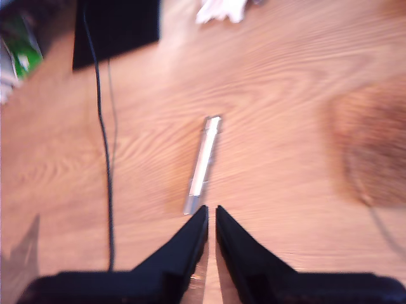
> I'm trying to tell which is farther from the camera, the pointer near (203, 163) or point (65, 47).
My answer is point (65, 47).
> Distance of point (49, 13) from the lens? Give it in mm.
562 millimetres or so.
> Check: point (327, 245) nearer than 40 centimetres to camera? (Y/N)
Y
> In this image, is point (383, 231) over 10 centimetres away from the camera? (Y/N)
Y
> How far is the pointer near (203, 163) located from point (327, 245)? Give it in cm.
Roughly 14.2 centimetres in a straight line.
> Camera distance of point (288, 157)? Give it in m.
Roughly 0.279 metres.
